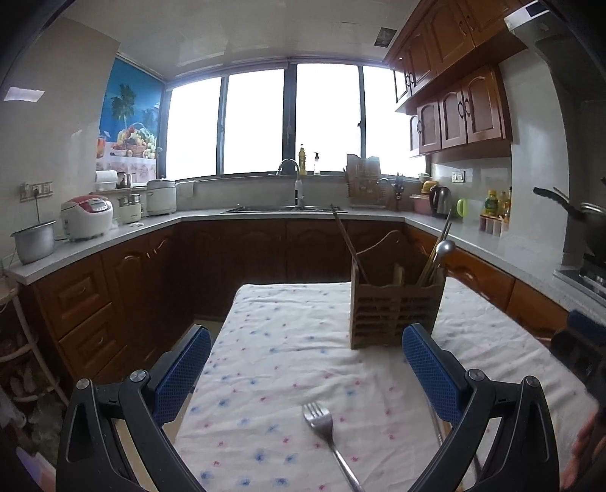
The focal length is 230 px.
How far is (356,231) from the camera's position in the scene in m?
1.246

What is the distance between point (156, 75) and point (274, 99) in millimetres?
1102

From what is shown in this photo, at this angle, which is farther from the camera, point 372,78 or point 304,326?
point 372,78

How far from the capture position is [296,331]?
1.316 feet

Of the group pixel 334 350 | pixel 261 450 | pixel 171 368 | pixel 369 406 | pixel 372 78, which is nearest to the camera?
pixel 171 368

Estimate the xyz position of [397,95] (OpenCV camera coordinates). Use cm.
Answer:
(78.5, -129.4, 155.1)

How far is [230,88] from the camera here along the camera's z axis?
5.672 feet

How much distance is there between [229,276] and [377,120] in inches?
63.27

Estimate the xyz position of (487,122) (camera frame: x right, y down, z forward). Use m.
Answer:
(0.917, -0.652, 0.787)

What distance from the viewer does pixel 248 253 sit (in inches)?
52.71

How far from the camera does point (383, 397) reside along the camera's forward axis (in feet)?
0.788

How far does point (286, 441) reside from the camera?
7.28 inches

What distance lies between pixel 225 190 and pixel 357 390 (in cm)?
181.7

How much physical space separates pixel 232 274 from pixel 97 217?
0.838 meters

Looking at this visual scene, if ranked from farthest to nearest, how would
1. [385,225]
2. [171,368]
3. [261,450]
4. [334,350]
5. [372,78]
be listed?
1. [372,78]
2. [385,225]
3. [334,350]
4. [261,450]
5. [171,368]

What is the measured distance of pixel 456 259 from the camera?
845 millimetres

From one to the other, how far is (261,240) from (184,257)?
0.528 meters

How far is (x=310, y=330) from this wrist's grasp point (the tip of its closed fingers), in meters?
0.293

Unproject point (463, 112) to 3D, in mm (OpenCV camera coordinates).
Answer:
(933, -811, 974)

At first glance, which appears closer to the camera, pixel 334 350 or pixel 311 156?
pixel 334 350

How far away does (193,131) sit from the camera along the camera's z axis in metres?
1.830

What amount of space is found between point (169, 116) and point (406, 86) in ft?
6.757

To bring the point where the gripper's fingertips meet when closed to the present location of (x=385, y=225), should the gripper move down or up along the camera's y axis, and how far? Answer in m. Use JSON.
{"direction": "up", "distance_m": 0.187}

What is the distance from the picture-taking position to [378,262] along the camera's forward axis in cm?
35.4

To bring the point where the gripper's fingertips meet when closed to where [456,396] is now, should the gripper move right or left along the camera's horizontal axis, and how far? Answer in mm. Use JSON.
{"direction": "right", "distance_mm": 49}

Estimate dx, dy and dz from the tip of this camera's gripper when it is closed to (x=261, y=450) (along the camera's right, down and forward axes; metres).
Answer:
(-0.039, 0.154, 0.042)
